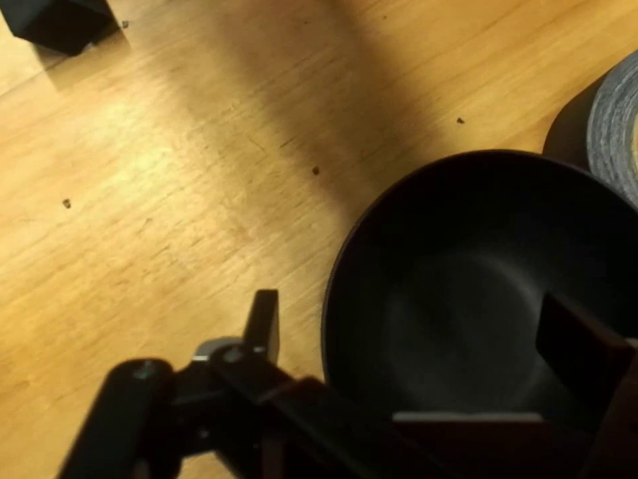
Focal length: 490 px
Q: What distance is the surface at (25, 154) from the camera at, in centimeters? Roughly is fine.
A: Close to 28 cm.
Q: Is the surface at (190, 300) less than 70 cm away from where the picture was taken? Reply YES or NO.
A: YES
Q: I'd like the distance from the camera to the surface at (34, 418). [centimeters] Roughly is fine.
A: Around 26 cm.
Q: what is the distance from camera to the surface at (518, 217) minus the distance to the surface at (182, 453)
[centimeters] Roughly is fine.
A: 14 cm farther.
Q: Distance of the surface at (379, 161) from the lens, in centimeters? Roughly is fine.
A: Roughly 29 cm from the viewpoint.
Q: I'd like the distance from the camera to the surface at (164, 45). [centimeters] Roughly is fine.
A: That's 29 cm.
